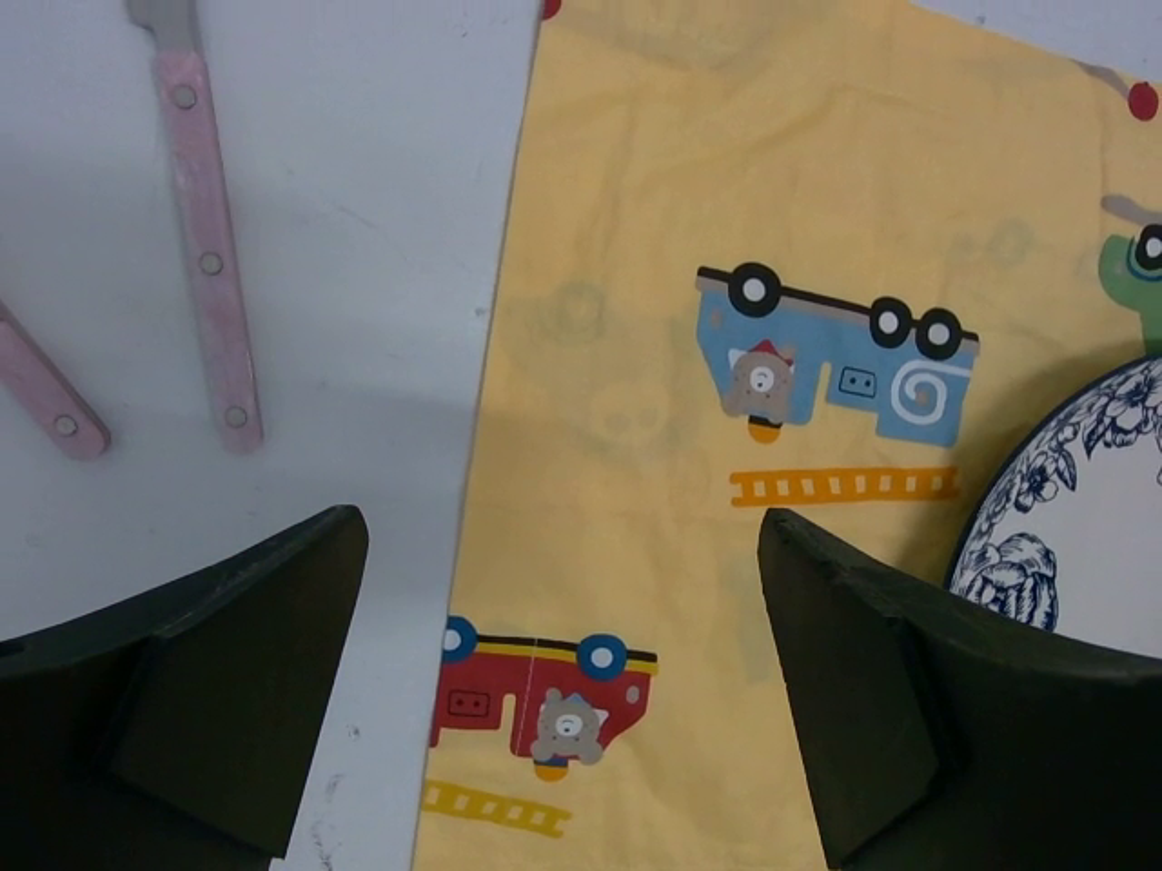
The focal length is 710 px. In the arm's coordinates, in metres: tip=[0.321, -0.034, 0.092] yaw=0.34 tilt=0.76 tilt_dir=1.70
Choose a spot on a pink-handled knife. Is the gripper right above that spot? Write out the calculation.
Pink-handled knife: pixel (39, 385)
Going straight down, the gripper lands at: (515, 455)
Error right in the image ~ -0.139 m
Error up in the image ~ 0.026 m
Image right, in the arm's axes = (cos(yaw), sin(yaw)) = (cos(0.34), sin(0.34)) = (0.943, 0.333)
Image up, in the arm's axes = (-sin(yaw), cos(yaw)) = (-0.333, 0.943)
Move = error right * image right + error up * image up = -0.139 * (0.943, 0.333) + 0.026 * (-0.333, 0.943) = (-0.140, -0.022) m
Target = tip + move = (0.321, -0.034) + (-0.140, -0.022) = (0.181, -0.056) m
Distance to move = sqrt((-0.140)**2 + (-0.022)**2) = 0.142 m
Lined up (within 0.02 m)? 0.142 >= 0.02, so no
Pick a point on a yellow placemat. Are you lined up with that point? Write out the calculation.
Yellow placemat: pixel (874, 149)
Going straight down, the gripper lands at: (515, 455)
Error right in the image ~ 0.126 m
Error up in the image ~ 0.104 m
Image right, in the arm's axes = (cos(yaw), sin(yaw)) = (cos(0.34), sin(0.34)) = (0.943, 0.333)
Image up, in the arm's axes = (-sin(yaw), cos(yaw)) = (-0.333, 0.943)
Move = error right * image right + error up * image up = 0.126 * (0.943, 0.333) + 0.104 * (-0.333, 0.943) = (0.084, 0.140) m
Target = tip + move = (0.321, -0.034) + (0.084, 0.140) = (0.405, 0.106) m
Distance to move = sqrt(0.084**2 + 0.140**2) = 0.163 m
Lined up (within 0.02 m)? 0.163 >= 0.02, so no
